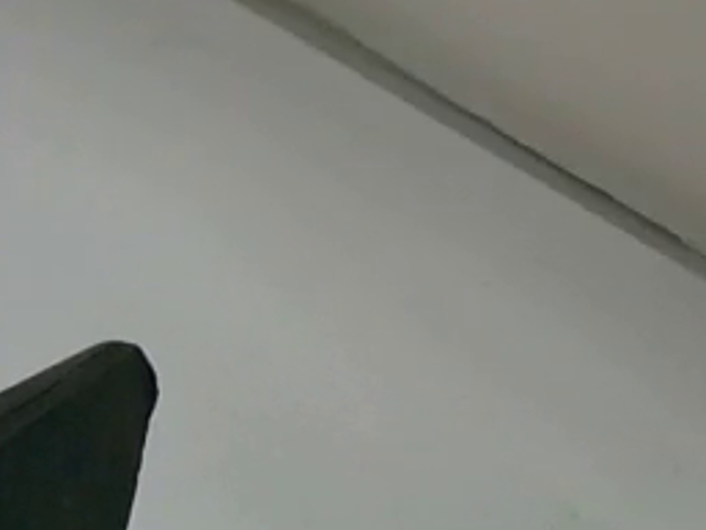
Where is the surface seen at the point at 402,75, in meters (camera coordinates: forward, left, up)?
(0.669, -0.031, 0.117)

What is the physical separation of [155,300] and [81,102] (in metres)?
0.151

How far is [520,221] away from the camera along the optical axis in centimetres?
58.5

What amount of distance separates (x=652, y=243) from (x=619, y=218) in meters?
0.026

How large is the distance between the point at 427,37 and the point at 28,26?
0.238m

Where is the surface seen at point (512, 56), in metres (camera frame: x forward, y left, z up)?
(0.604, -0.090, 0.118)

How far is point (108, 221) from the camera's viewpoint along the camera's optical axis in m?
0.573

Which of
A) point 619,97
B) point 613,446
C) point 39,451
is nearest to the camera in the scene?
point 39,451

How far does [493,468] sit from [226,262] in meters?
0.172

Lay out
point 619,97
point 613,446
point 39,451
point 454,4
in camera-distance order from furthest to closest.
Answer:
point 454,4 → point 619,97 → point 613,446 → point 39,451

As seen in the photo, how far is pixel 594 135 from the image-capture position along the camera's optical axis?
0.598m

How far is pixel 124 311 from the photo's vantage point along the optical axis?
536mm

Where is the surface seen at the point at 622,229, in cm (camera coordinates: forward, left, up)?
(58.6, -14.9, 2.0)

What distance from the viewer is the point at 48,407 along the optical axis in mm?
123

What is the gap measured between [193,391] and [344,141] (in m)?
0.182

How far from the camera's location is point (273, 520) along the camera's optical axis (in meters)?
0.469

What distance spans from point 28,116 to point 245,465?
25.3 cm

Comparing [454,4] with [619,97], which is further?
[454,4]

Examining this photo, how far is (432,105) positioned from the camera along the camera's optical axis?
650 mm

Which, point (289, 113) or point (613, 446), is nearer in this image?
point (613, 446)

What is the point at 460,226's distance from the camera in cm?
58.0

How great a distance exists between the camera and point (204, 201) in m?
0.584

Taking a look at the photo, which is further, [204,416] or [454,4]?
[454,4]
